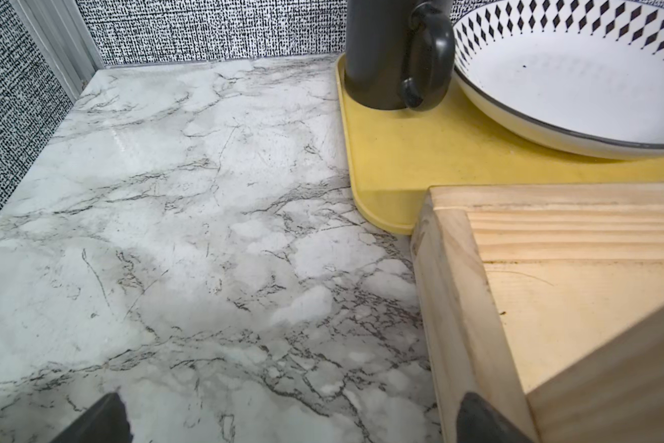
Relative to the bare patterned plate seen at <604, 77>, is steering to the right a move away from or toward it?
Answer:
Toward.
Placing a thin print of this photo face down on a lightbox and looking down through the paper, which side would the yellow tray seen at <443, 146> appear on: right or left?
Answer:
Left.
Would shifting the gripper slightly rightward, as seen by the camera, bring it nearer to the black mug?
Answer:
Yes.
